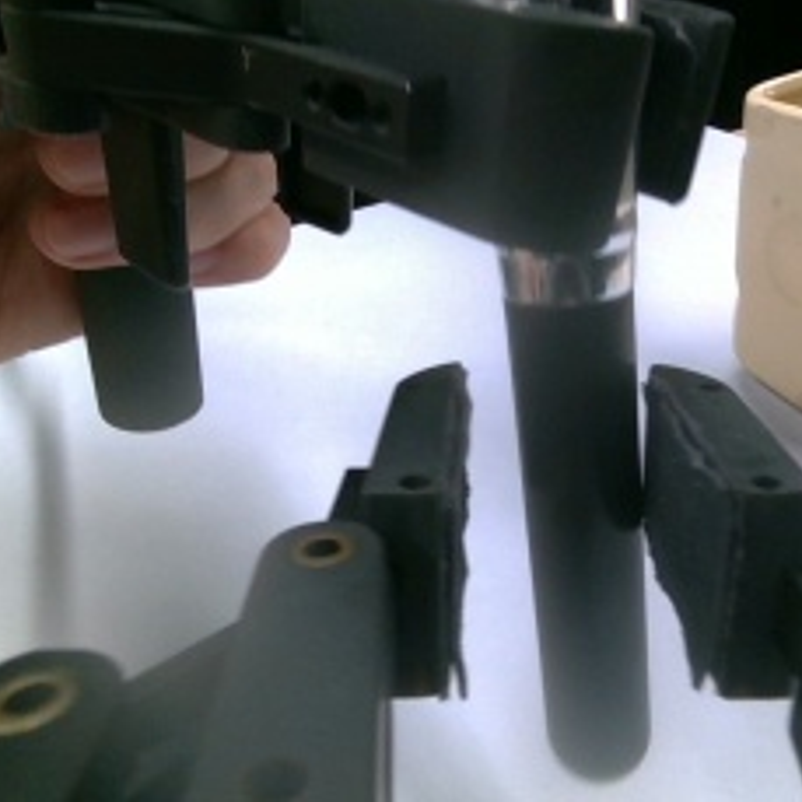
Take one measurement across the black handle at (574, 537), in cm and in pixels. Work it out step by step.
Physical span ≈ 1.4 cm
Opposite edges: (531, 539), (640, 535)
Span in pixels = √((640 - 531)² + (539 - 535)²) = 109 px
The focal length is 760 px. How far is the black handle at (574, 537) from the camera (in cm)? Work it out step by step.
Distance = focal length · physical span / span in pixels = 760 · 1.4 / 109 = 9.8 cm
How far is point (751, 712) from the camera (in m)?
0.188
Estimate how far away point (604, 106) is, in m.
0.074
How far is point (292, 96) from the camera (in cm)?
9.0
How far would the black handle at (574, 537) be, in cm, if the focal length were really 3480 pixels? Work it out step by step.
Distance = focal length · physical span / span in pixels = 3480 · 1.4 / 109 = 44.7 cm
